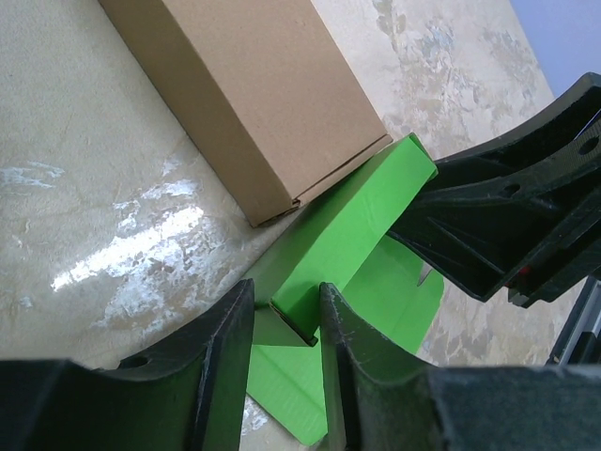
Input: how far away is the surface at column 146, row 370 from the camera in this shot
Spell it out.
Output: Six centimetres
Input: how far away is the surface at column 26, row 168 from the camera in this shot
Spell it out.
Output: Seventeen centimetres
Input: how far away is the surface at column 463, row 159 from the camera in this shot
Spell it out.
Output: Twenty centimetres
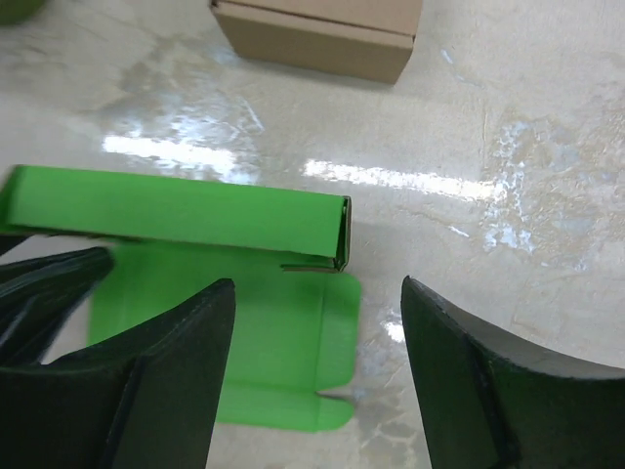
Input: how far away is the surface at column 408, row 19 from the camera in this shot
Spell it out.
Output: Sixteen centimetres
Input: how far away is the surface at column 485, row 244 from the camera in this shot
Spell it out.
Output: Twenty-two centimetres
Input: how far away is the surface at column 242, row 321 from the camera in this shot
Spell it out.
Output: Twenty-three centimetres
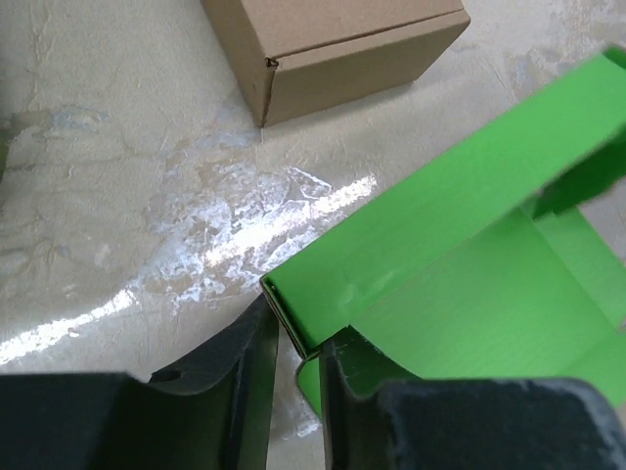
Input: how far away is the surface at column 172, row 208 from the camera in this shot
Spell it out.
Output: Seventeen centimetres
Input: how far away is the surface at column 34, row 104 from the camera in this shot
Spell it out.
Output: Sixteen centimetres
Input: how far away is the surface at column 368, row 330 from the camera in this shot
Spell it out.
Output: Eighteen centimetres
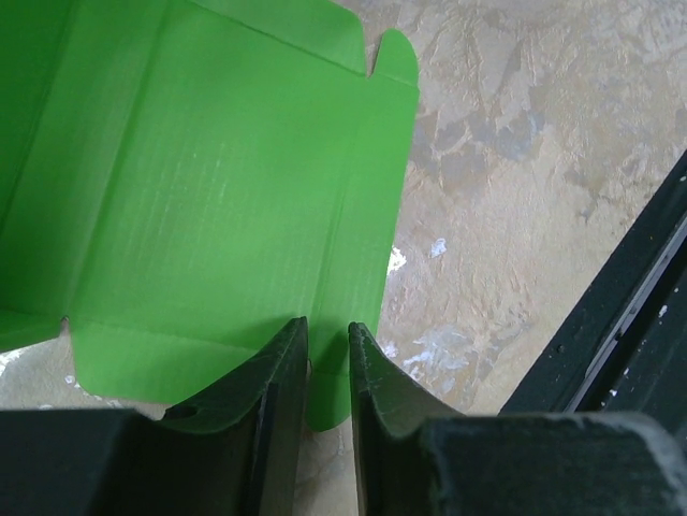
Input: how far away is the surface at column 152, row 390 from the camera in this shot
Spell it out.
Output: Thirteen centimetres
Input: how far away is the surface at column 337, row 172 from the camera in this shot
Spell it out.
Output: Sixteen centimetres
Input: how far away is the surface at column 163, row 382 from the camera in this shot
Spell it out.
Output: Fourteen centimetres
